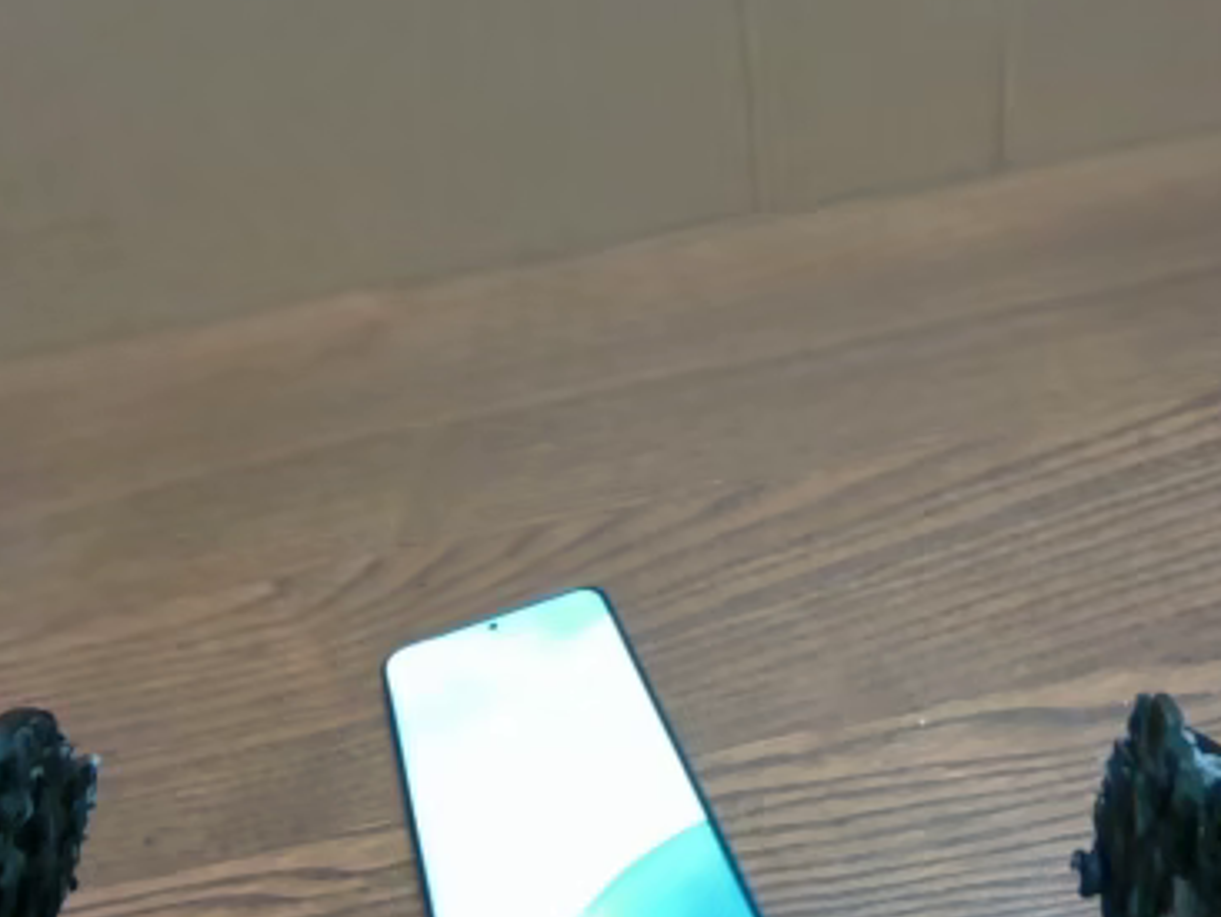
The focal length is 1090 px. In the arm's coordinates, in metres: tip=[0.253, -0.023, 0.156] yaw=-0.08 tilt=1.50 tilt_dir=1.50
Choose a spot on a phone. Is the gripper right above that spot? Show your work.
Phone: at (552, 808)
Spot straight below the gripper: below the image
Gap right in the image ≈ -0.035 m
Gap up in the image ≈ 0.127 m
Image right, in the arm's axes = (cos(yaw), sin(yaw)) = (cos(-0.08), sin(-0.08)) = (0.997, -0.080)
Image up, in the arm's axes = (-sin(yaw), cos(yaw)) = (0.080, 0.997)
Move = gap right × image right + gap up × image up = -0.035 × (0.997, -0.080) + 0.127 × (0.080, 0.997) = (-0.025, 0.129) m
Goal = tip + move = (0.253, -0.023) + (-0.025, 0.129) = (0.228, 0.106) m
Length of the move = √((-0.025)² + 0.129²) = 0.131 m
Lined up (within 0.02 m)? 0.131 ≥ 0.02, so no
